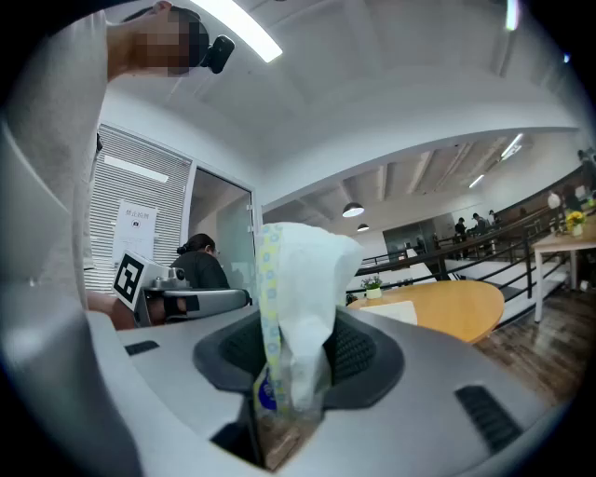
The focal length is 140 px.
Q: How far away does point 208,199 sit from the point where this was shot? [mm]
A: 1277 millimeters
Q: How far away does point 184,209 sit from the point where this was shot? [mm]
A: 1013 millimeters
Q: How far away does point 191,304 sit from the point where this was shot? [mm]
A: 129 millimeters
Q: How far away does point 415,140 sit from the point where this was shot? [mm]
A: 1033 millimeters
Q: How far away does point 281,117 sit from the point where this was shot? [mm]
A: 1842 millimeters
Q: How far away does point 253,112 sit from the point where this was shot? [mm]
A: 1661 millimeters
